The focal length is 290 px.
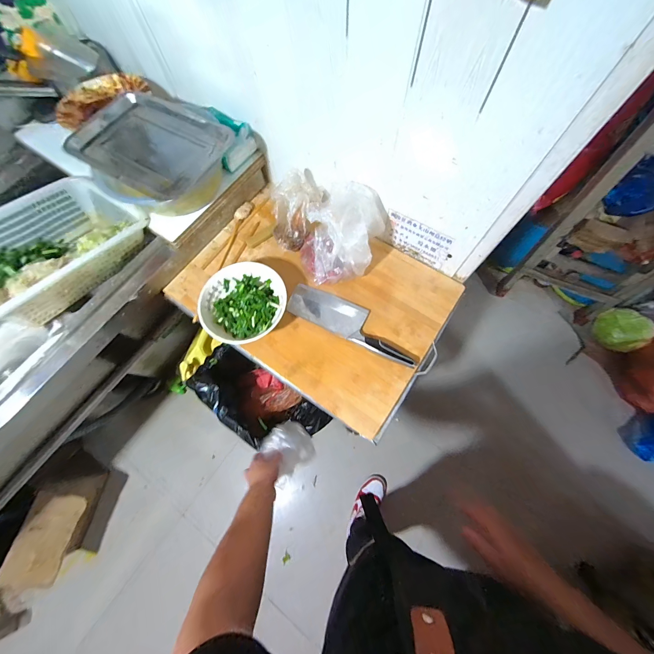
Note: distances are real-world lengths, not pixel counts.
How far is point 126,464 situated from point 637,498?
6.568ft

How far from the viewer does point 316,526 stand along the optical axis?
1107 mm

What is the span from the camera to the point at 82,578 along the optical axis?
3.772 feet

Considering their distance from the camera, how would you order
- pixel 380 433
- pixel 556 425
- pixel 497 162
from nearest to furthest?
pixel 497 162 → pixel 380 433 → pixel 556 425

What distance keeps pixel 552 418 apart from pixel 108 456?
6.170 feet

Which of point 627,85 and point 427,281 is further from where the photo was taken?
point 427,281

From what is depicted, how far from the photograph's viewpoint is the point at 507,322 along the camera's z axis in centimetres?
136.4

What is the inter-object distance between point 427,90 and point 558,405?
4.526ft

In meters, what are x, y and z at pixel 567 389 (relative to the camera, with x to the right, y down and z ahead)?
(1.049, 0.272, 1.254)

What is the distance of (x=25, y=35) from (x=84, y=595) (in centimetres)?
184.6

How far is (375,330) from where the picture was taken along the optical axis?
1.977 feet

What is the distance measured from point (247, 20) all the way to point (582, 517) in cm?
176.1

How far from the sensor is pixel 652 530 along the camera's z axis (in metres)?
1.019

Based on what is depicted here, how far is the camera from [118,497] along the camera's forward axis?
3.867ft

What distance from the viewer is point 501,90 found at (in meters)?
0.333

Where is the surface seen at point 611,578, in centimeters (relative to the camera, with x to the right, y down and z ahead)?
(98.2, 86.9, 99.4)

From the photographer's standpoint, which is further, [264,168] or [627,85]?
[264,168]

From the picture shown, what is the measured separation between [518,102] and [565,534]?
147.0cm

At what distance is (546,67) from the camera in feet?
0.968

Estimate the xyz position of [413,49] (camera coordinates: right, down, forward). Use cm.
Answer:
(10.5, -33.7, 35.0)

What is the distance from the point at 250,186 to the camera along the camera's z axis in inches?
27.93

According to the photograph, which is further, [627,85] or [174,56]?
[174,56]

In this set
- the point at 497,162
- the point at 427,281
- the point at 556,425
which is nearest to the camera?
the point at 497,162
